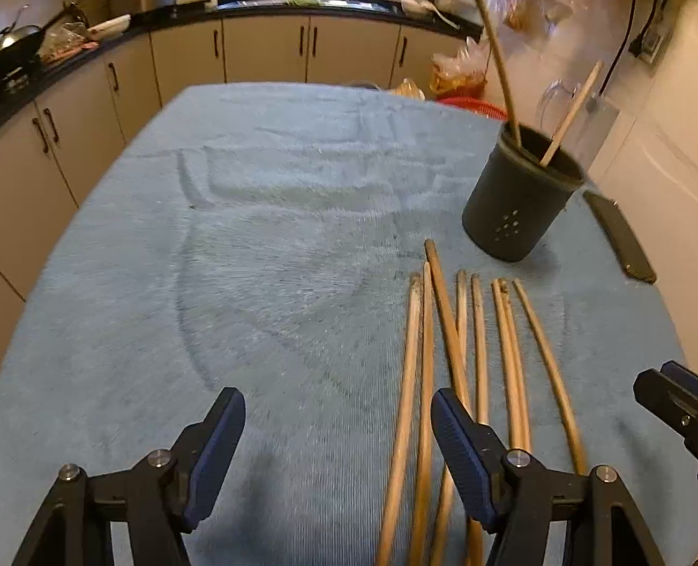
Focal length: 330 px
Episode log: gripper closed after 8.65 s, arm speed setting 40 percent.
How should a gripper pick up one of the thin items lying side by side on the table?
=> Grip one gently near its middle
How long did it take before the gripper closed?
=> 8.65 s
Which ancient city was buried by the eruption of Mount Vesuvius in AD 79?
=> Pompeii
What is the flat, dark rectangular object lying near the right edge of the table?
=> A smartphone
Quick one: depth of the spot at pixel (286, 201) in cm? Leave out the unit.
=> 27.0
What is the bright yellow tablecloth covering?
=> The cloth is blue, and it covers the table
